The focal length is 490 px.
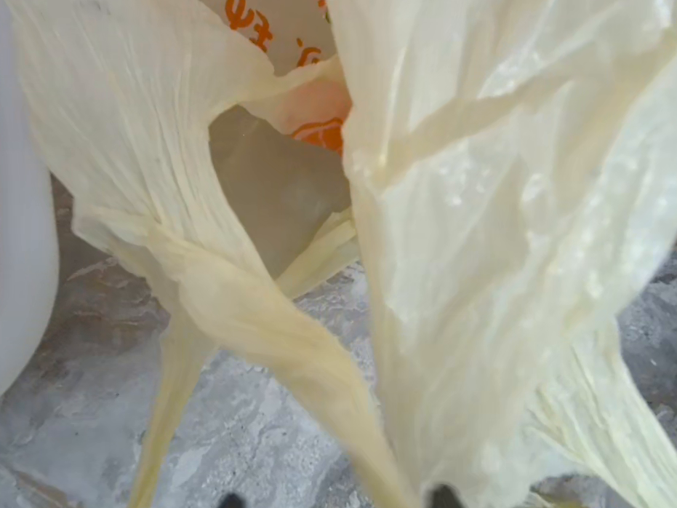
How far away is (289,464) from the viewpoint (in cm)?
21.6

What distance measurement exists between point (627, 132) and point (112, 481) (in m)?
0.22

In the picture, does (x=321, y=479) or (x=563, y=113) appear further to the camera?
(x=321, y=479)

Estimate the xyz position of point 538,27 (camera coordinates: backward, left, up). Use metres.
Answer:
(-0.070, -0.029, 0.031)

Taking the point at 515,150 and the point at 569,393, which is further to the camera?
the point at 569,393

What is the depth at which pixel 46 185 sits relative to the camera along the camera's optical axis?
126 mm

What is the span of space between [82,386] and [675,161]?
0.22 m

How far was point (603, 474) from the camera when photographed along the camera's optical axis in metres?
0.12

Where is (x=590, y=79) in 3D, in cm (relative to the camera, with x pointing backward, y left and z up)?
(-7.1, -3.7, 2.4)

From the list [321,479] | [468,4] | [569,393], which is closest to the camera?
[468,4]

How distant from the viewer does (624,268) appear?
0.08 metres

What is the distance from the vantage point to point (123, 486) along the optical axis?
20.3 cm

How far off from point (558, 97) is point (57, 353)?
8.51 inches

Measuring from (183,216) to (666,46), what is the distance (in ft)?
0.30

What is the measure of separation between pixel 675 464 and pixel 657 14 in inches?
4.05

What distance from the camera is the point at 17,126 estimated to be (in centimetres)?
12.7

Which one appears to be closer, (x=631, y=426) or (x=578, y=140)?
(x=578, y=140)

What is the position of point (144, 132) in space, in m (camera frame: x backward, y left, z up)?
(-0.113, 0.045, 0.026)

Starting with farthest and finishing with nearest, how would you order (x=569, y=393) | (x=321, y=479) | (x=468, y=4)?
1. (x=321, y=479)
2. (x=569, y=393)
3. (x=468, y=4)

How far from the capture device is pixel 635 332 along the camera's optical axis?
0.26 m

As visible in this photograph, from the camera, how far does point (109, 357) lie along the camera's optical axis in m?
0.21

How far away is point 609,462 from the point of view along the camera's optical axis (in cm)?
11.8

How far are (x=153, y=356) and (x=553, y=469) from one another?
0.545 feet
